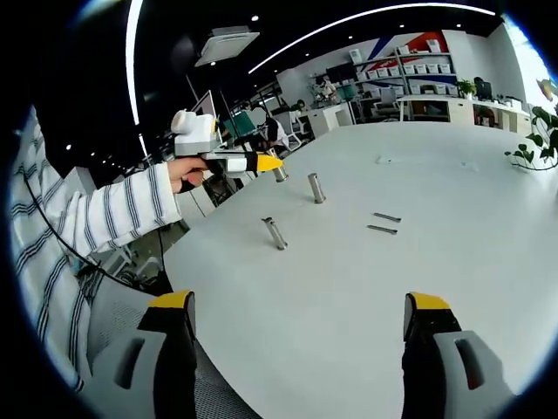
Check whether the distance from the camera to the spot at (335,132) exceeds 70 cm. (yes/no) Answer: Yes.
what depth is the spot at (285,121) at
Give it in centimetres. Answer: I'd estimate 253.1 cm.
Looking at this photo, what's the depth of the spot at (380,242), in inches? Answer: It's about 10.0 in away.
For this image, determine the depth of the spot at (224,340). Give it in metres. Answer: Looks like 0.199 m.
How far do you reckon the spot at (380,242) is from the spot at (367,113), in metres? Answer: ~5.314 m
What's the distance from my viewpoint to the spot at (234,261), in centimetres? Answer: It's about 33.9 cm away.
